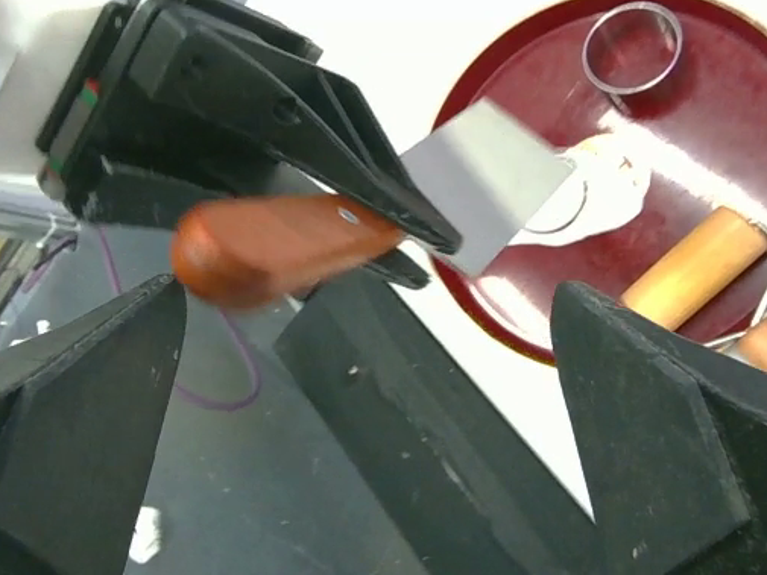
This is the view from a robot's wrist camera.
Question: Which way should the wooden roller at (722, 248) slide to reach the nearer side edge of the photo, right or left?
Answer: right

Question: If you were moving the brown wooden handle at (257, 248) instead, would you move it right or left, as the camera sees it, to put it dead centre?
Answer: right

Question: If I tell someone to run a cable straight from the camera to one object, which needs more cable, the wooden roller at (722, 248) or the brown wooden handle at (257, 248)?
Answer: the wooden roller

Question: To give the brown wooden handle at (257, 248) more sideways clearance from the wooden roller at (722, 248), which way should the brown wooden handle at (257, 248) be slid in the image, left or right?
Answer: left

